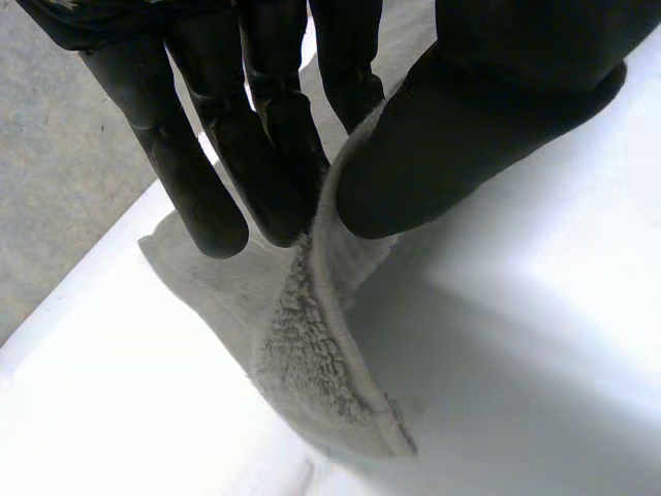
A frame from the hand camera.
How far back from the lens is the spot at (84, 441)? Around 26.7 centimeters.
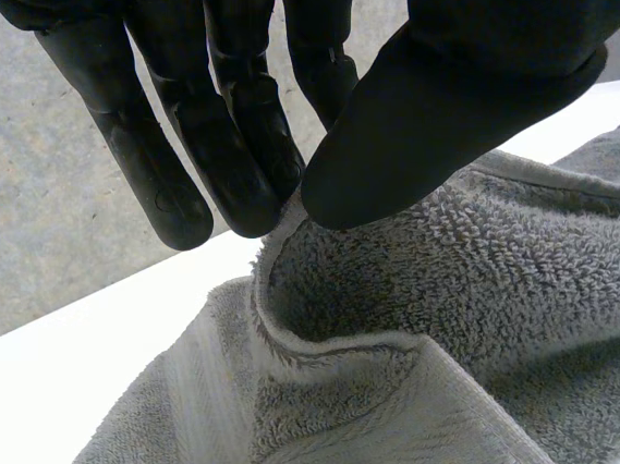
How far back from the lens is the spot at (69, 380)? Around 39.4 centimeters.
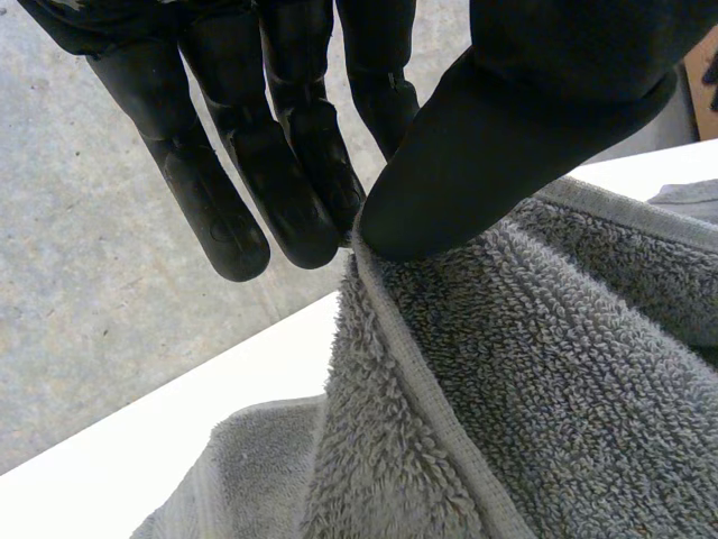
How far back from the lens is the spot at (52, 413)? Around 54.9 centimeters.
